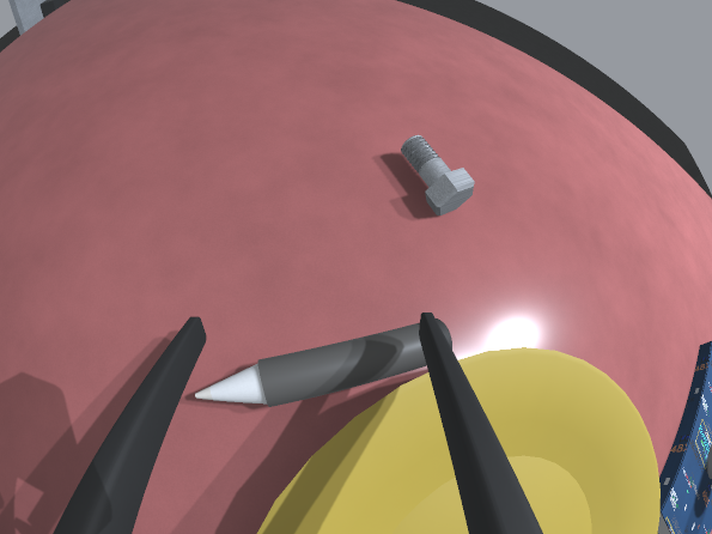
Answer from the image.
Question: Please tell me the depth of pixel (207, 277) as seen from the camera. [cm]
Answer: roughly 13.8 cm

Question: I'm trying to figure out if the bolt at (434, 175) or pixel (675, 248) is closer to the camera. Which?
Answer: the bolt at (434, 175)

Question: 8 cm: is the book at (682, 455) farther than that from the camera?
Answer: yes

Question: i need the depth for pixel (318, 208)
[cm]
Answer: roughly 16.4 cm

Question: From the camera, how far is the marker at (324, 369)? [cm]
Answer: roughly 11.3 cm

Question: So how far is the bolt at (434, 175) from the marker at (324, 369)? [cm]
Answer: roughly 11.3 cm

